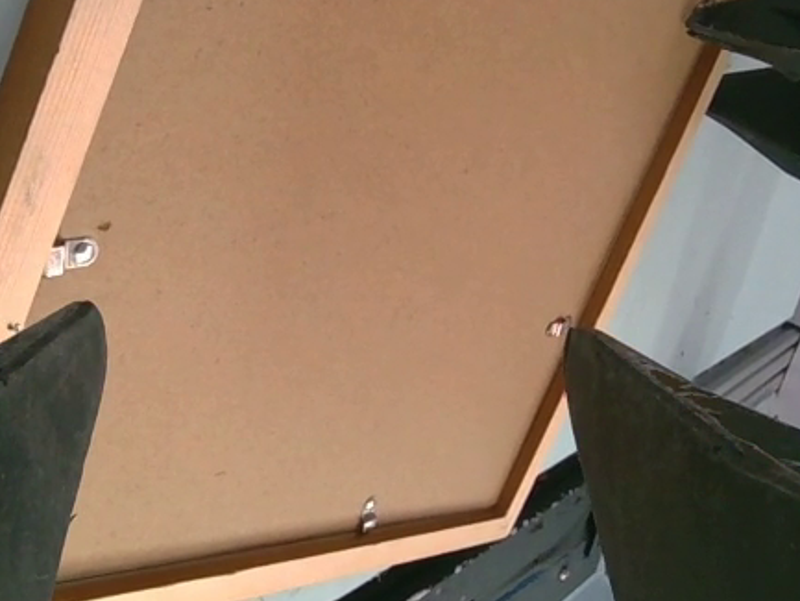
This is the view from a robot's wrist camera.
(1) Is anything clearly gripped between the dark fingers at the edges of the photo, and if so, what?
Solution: Nothing clearly gripped
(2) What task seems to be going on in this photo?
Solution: The gripper seems to be reaching toward the back of a wooden frame, perhaps to handle it or its metal clips.
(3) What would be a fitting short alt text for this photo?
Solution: Back of a wooden frame with metal clips
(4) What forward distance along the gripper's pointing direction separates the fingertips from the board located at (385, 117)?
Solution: About 4.5 inches.
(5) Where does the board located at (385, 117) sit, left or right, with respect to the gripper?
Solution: Right, no doubt.
